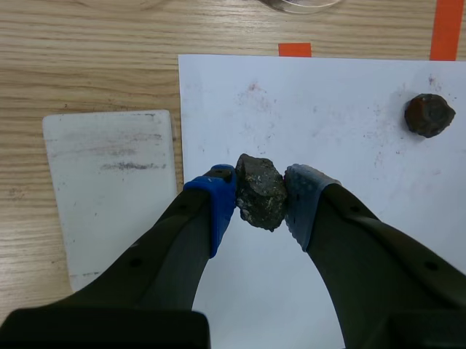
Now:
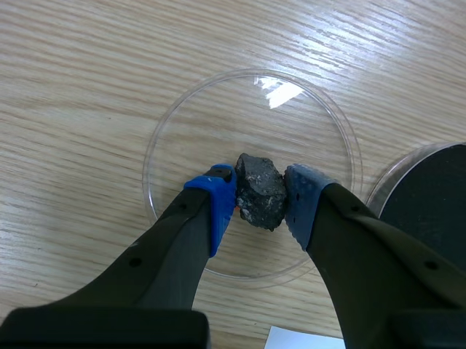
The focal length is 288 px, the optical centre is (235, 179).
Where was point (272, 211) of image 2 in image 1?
moved
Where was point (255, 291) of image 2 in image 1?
[154, 22]
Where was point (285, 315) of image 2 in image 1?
[188, 42]
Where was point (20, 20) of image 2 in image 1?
out of view
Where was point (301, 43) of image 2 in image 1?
out of view
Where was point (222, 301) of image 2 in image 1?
[127, 38]
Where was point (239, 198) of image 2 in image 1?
moved
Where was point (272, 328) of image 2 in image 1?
[181, 56]
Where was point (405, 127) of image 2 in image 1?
out of view
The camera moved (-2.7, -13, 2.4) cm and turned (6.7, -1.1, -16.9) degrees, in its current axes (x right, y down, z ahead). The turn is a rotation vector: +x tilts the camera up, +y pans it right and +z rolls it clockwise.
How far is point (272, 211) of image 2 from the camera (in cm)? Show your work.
Same point in image 1: it moved, so can't triangulate
Estimated depth: about 13.4 cm
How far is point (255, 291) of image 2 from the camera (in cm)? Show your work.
Same point in image 1: (154, 22)
Lens distortion: small
With the camera's turn undone = (154, 22) rotated by (-6.7, 1.1, 16.9) degrees = (206, 49)
Shift in y = 49 - 291 = -242 px
Pixels from centre = 49 - 179 = -130 px
Depth = (focal length * move down - pixels from centre * move ahead) / shift = (288 * (-13) - (-130) * 2.4) / (-242) = (-3744 - (-312)) / (-242) = -3432 / (-242) = 14.2 cm
